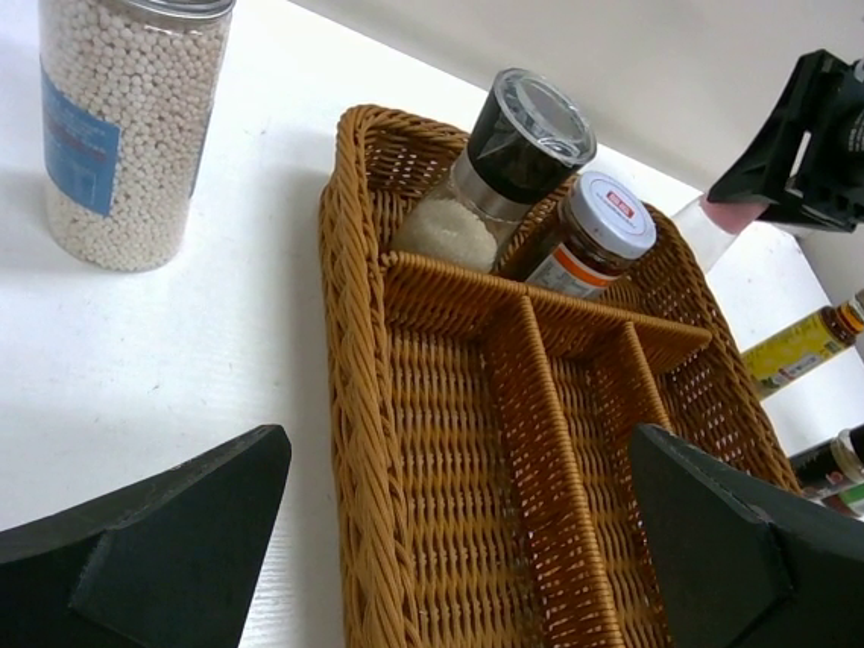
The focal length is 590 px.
Prompt: Are my finger tips less than 23 centimetres off from the wicker tray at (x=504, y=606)?
Response: Yep.

